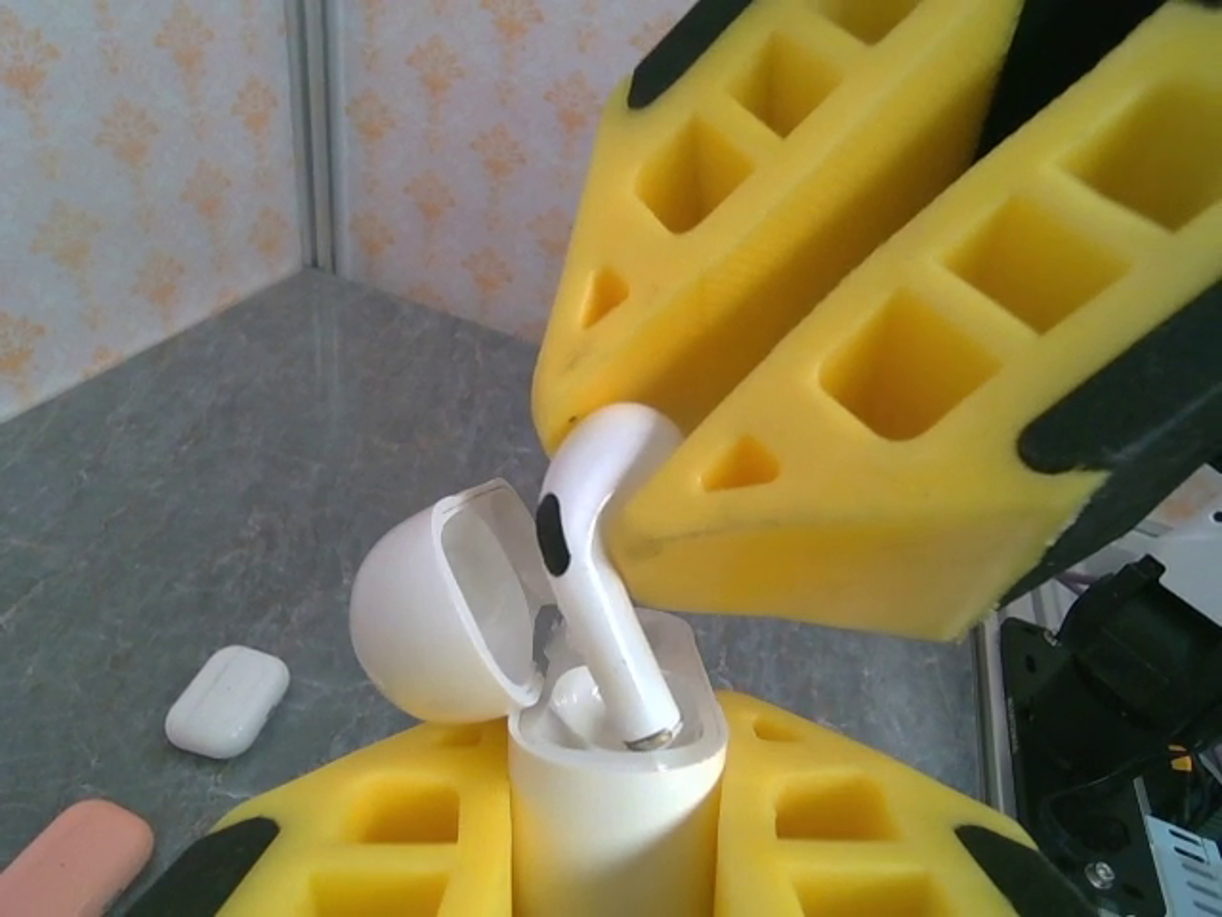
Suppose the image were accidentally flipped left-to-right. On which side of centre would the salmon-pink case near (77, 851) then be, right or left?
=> right
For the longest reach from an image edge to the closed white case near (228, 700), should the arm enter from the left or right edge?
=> right
